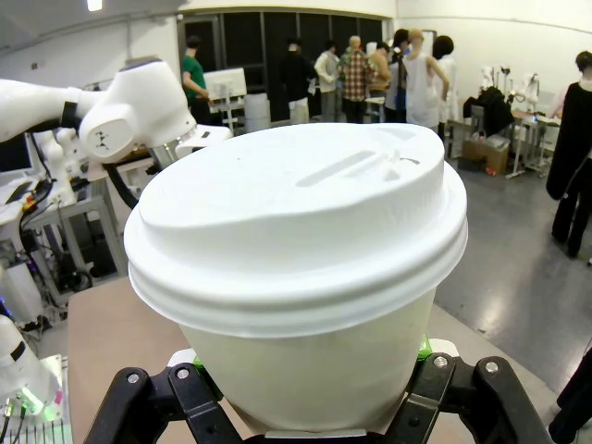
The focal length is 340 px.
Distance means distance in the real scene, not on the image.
Going straight from the spot at pixel column 525, row 64 to the spot at pixel column 104, row 114 covers 6.56 meters.
The spot at pixel column 475, row 121 appears at a camera distance of 3.85 meters.
Comparing the spot at pixel column 525, row 64 and the spot at pixel column 471, row 80, the more distant object is the spot at pixel column 471, row 80.
When the spot at pixel column 253, row 43 and the spot at pixel column 571, row 281 are compared by distance to the camera, the closer is the spot at pixel column 571, row 281.
The estimated distance from the spot at pixel column 471, row 80 to the spot at pixel column 253, row 43 is 4.43 meters.
